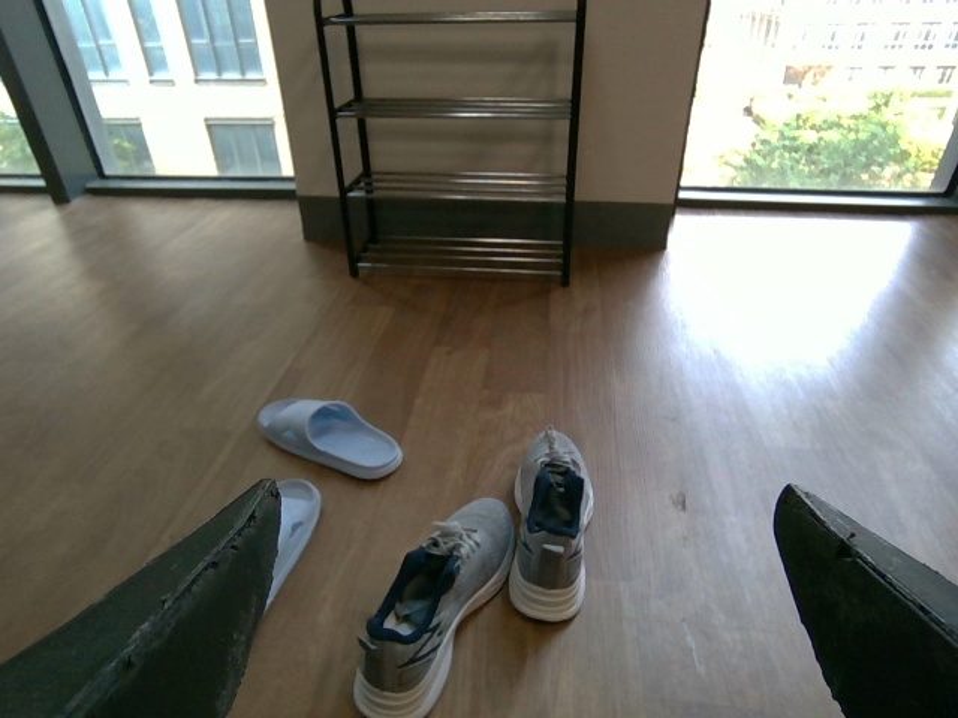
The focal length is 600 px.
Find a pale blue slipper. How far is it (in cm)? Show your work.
Pixel: (324, 433)
Edges: (321, 462), (343, 403)
Apparent size = √((343 - 321)² + (462 - 403)²) = 63 px
Actual size ≈ 9.3 cm
Distance from the camera = focal length × actual size / apparent size = 600 × 9.3 / 63 = 88.6 cm
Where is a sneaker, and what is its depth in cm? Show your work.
Pixel: (554, 486)
Edges: (522, 522), (586, 526)
Apparent size = √((586 - 522)² + (526 - 522)²) = 64 px
Actual size ≈ 6.8 cm
Distance from the camera = focal length × actual size / apparent size = 600 × 6.8 / 64 = 63.8 cm
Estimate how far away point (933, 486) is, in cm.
79.6
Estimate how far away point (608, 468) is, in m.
0.833
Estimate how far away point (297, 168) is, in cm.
148.7
